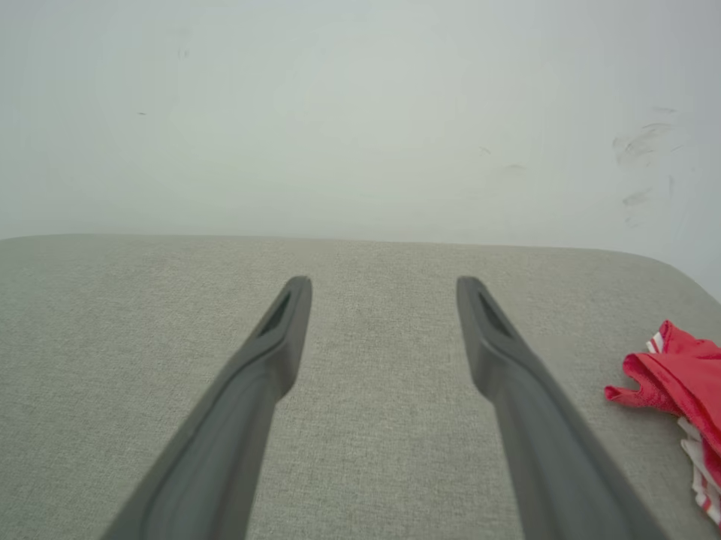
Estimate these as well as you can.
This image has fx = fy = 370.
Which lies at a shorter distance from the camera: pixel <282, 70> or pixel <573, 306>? pixel <573, 306>
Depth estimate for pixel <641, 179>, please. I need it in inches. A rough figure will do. 22in
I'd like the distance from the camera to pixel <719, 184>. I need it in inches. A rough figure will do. 22in
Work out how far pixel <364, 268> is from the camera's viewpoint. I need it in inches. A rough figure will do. 18in
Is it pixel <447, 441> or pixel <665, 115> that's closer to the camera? pixel <447, 441>
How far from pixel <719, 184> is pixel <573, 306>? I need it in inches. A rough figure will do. 18in
